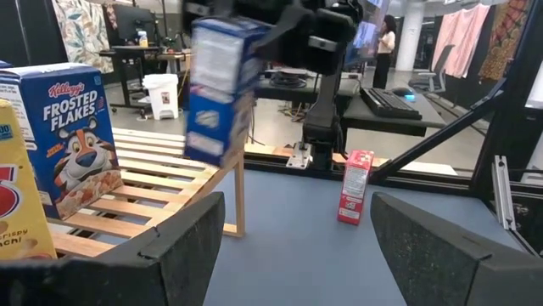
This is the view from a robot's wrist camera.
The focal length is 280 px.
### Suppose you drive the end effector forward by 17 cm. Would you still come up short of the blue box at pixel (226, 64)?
No.

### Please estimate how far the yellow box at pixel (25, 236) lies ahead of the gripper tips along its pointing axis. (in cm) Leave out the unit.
3

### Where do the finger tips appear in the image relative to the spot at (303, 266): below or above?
Above.

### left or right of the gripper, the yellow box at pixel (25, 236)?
left

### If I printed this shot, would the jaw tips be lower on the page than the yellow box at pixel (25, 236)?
No.

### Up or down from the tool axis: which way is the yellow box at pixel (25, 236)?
down

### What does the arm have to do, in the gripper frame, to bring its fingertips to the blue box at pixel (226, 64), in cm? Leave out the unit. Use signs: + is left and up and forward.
(5, 5, 13)

